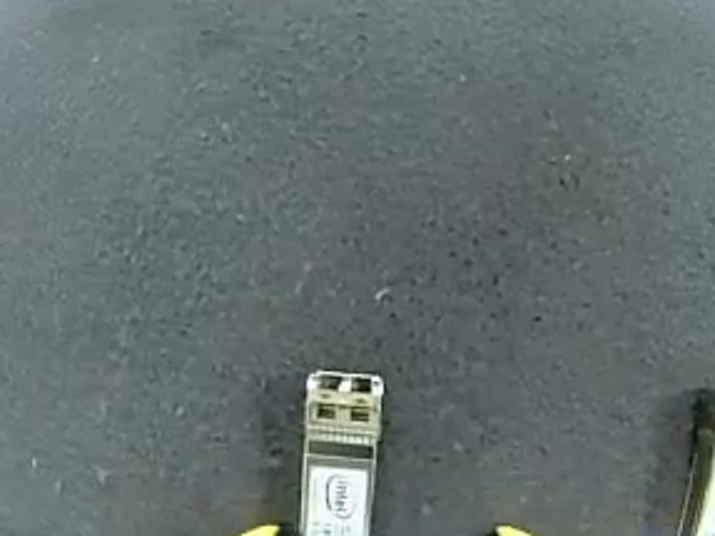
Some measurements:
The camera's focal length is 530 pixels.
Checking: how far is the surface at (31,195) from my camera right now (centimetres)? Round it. Around 11 cm
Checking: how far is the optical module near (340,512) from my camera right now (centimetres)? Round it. Around 9 cm
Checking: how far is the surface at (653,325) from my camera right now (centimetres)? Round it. Around 10 cm
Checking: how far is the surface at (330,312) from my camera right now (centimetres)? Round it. Around 10 cm
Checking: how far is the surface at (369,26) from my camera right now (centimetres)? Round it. Around 11 cm
